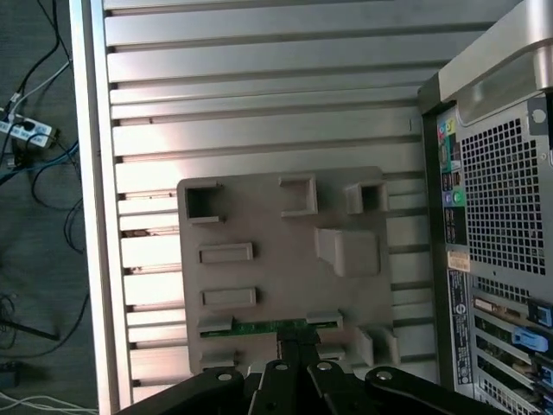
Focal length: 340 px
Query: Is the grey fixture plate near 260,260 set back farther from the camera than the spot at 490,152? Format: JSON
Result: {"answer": true}
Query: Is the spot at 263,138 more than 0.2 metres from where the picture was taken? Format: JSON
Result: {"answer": true}
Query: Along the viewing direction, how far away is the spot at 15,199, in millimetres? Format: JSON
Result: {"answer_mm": 1175}
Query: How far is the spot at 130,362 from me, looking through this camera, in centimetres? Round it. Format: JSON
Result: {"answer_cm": 36}
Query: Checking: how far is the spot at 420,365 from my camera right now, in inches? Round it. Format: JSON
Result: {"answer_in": 14}
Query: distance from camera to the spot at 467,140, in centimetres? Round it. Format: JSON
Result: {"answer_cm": 30}
